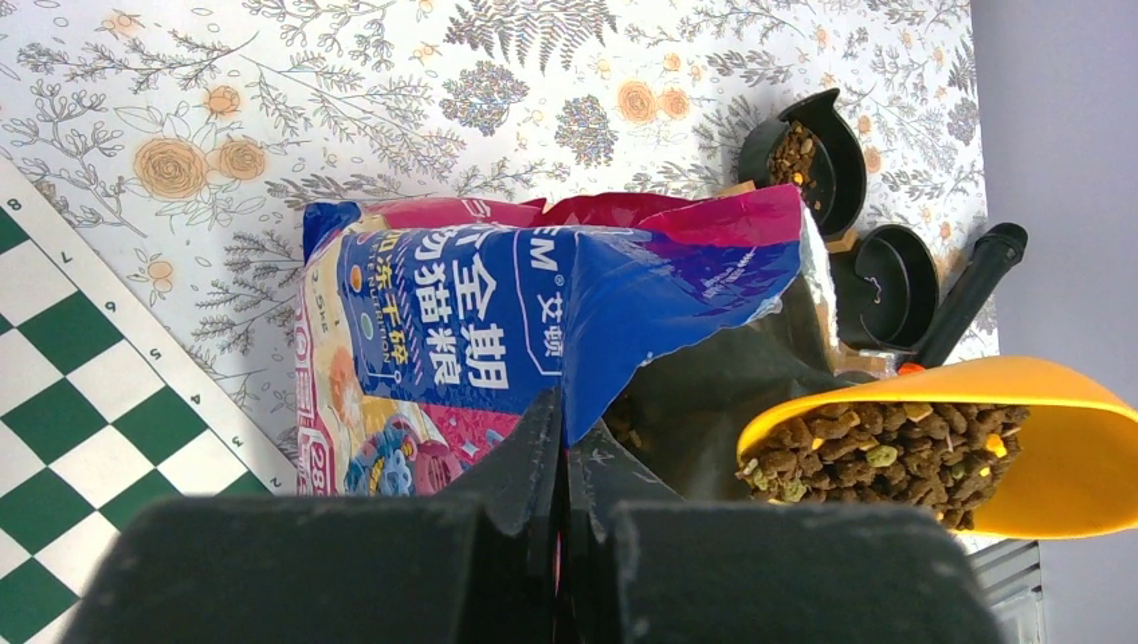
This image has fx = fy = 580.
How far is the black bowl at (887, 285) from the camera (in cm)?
60.8
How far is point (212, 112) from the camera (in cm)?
37.5
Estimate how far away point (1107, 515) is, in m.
0.171
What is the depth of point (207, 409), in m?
0.369
